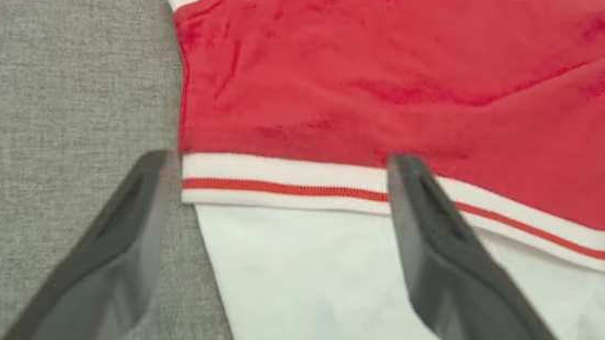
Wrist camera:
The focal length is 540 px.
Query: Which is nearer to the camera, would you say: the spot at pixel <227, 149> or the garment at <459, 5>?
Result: It looks like the spot at pixel <227, 149> is nearer.
